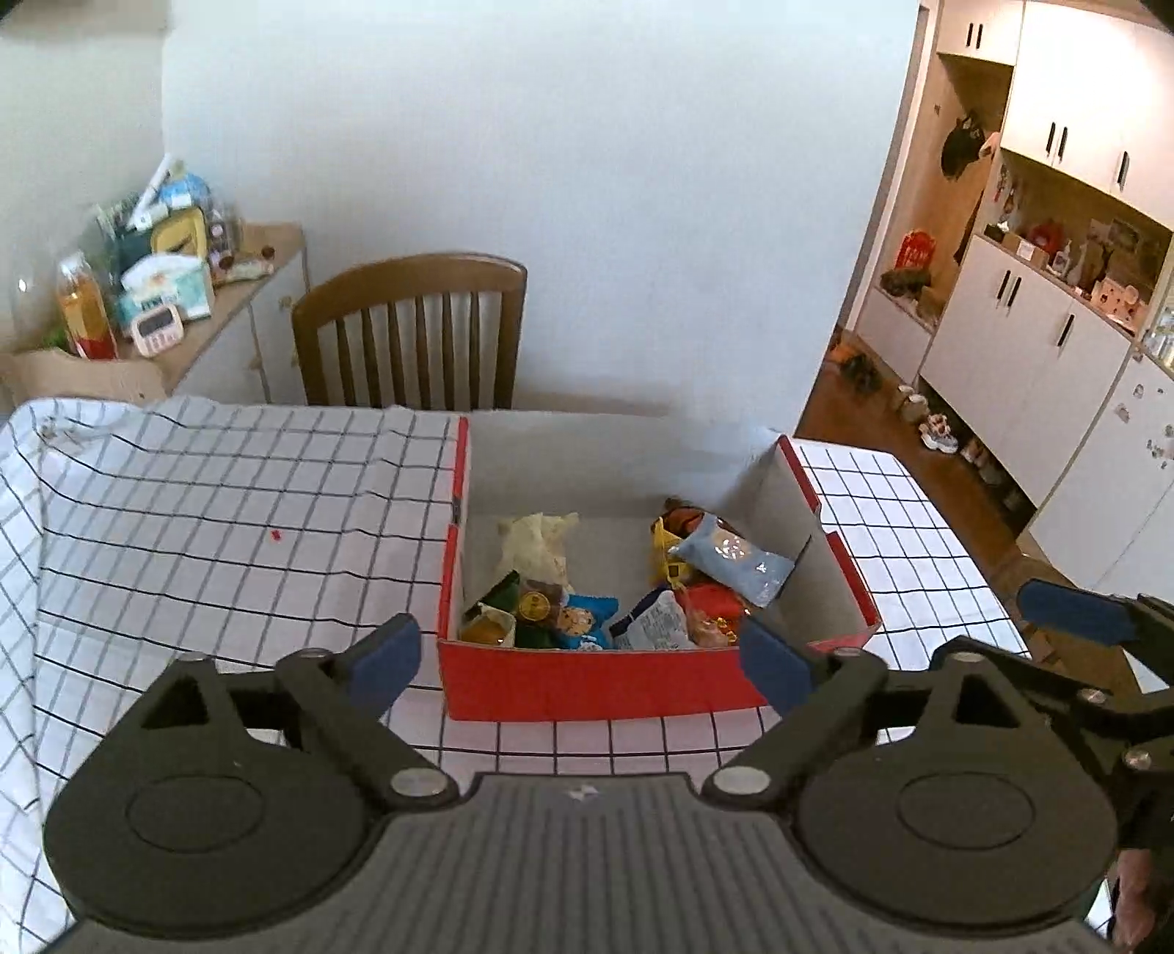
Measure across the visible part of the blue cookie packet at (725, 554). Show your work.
True span ≈ 7.9 cm
Edges: (691, 534), (781, 587)
Apparent span = √((781 − 691)² + (587 − 534)²) = 104 px
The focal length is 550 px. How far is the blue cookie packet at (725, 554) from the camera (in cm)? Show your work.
Depth = focal length × true span / apparent span = 550 × 7.9 / 104 = 41.8 cm
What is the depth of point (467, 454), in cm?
40.4
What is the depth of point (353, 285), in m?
0.839
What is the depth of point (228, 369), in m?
0.721
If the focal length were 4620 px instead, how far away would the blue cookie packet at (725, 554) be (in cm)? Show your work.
Depth = focal length × true span / apparent span = 4620 × 7.9 / 104 = 350.9 cm
